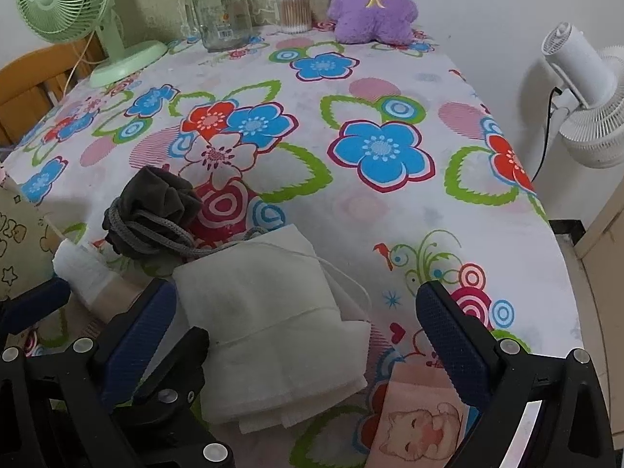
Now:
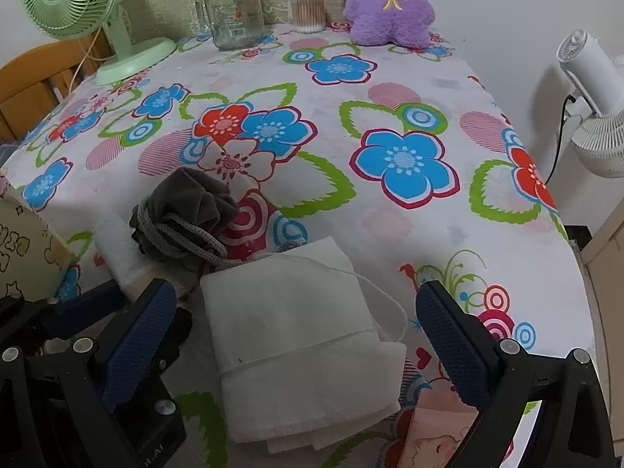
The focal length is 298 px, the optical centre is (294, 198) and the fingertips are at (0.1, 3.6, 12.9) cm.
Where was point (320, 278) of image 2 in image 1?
[282, 262]
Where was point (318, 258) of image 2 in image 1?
[281, 243]
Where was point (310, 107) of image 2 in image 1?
[292, 102]
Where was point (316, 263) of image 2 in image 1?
[278, 248]
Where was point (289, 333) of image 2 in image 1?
[255, 315]
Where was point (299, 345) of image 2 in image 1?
[263, 325]
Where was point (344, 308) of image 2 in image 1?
[307, 288]
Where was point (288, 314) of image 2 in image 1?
[253, 297]
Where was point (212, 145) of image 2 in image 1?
[198, 140]
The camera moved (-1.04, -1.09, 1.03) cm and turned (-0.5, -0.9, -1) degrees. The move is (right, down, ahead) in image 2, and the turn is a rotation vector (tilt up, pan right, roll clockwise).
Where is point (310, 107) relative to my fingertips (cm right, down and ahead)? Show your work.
Same point in image 1: (292, 102)
Lens distortion: small
Corrected for the turn = (292, 102) rotated by (0.5, 0.9, 1) degrees = (298, 99)
Shift in x = 298 - 310 = -12 px
Pixels from centre = 298 - 294 = 4 px
Depth = (focal length * move right - pixels from centre * move ahead) / shift = (298 * (-1.04) - 4 * 1.03) / (-12) = (-309.92 - 4.12) / (-12) = -314.04 / (-12) = 26.2 cm
Right of the camera: about 1.4 cm
Down from the camera: about -8.3 cm
Offset = (right, down, depth) - fingertips = (1.4, -8.3, 26.2) - (0.1, 3.6, 12.9) = (1.3, -11.9, 13.3) cm
Would closing now pinch that exact spot? no
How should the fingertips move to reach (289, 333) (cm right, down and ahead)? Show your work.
Same point in image 1: (255, 315)
Lens distortion: too large to triangulate
Estimated depth: about 11.1 cm
Right of the camera: about -0.2 cm
Down from the camera: about 5.4 cm
Offset = (right, down, depth) - fingertips = (-0.2, 5.4, 11.1) - (0.1, 3.6, 12.9) = (-0.3, 1.8, -1.8) cm
Would closing now pinch that exact spot? maybe
